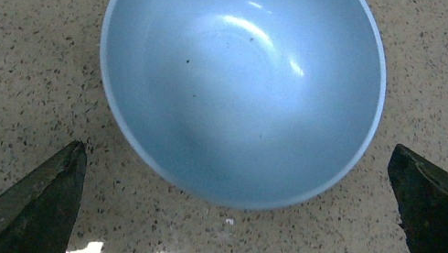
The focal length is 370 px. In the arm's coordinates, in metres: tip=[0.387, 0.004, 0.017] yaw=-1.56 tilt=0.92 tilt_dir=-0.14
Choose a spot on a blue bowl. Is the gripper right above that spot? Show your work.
Blue bowl: at (243, 60)
Where the gripper would land: (197, 180)
Gap right in the picture ≈ 0.036 m
Gap up in the picture ≈ 0.078 m
Picture right, in the arm's axes = (cos(yaw), sin(yaw)) = (cos(-1.56), sin(-1.56)) = (0.011, -1.000)
Picture up, in the arm's axes = (-sin(yaw), cos(yaw)) = (1.000, 0.011)
Move = gap right * picture right + gap up * picture up = 0.036 * (0.011, -1.000) + 0.078 * (1.000, 0.011) = (0.078, -0.035) m
Goal = tip + move = (0.387, 0.004) + (0.078, -0.035) = (0.465, -0.031) m
Length of the move = sqrt(0.078^2 + (-0.035)^2) = 0.085 m
Lined up (within 0.02 m)? 0.085 >= 0.02, so no
